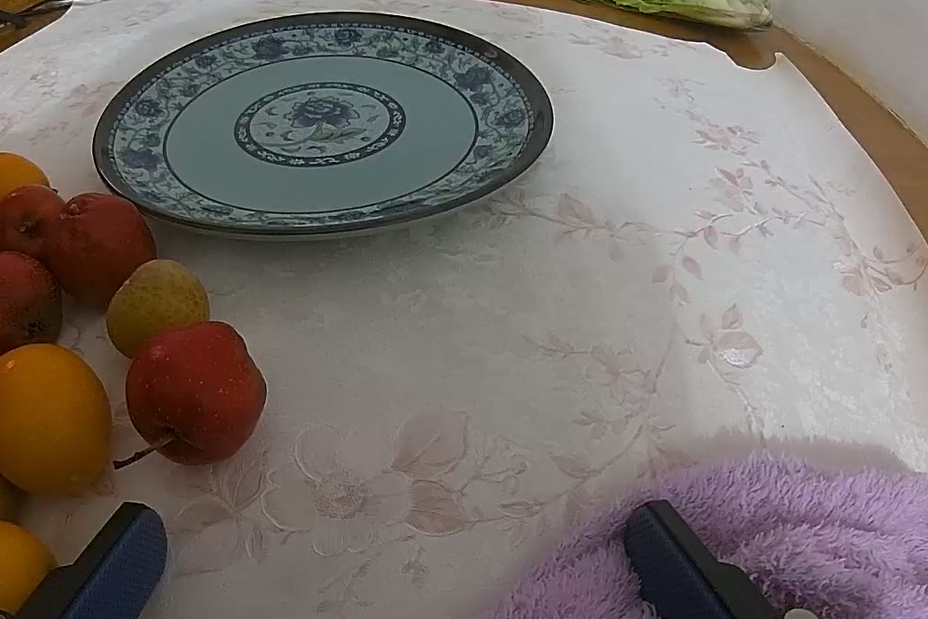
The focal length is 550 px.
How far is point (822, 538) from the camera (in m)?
0.083
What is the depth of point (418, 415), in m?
0.132
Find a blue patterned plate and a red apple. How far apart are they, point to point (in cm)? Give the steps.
Blue patterned plate: pixel (303, 125), depth ≈ 20.1 cm
Red apple: pixel (193, 383), depth ≈ 10.5 cm
Difference in the image plane ≈ 9.4 cm
Depth difference = 20.1 - 10.5 = 9.6 cm
Straight-line distance = √(difference in the image plane² + depth difference²) = √(9.4² + 9.6²) = 13.4 cm
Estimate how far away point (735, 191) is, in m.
0.198
